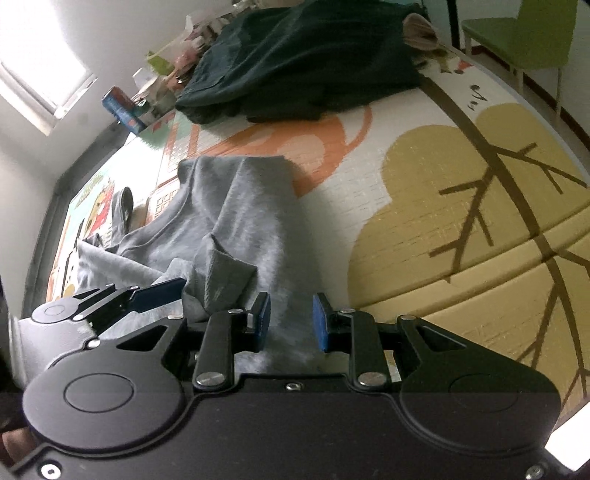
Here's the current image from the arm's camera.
**Question:** Let me know the depth of point (221, 352). [mm] No need to be exact. Just the number.
**Answer:** 67

**Question:** In terms of distance to the camera, which is greater: point (457, 280) or point (441, 151)?
**Answer:** point (441, 151)

**Question:** Depth of point (280, 134) from the viewer? [mm] No need to be exact. Just the number.
**Answer:** 371

**Question:** How much distance separates the camera from point (432, 142)? [mm] No need to be exact. Just the number.
**Answer:** 266

**Question:** Depth check: which is nearer the camera, point (253, 236) or point (479, 31)?
**Answer:** point (253, 236)

**Question:** Please determine how far apart point (280, 134) and point (457, 280) are. [mm] No need to be exact. Just the number.
**Answer:** 291

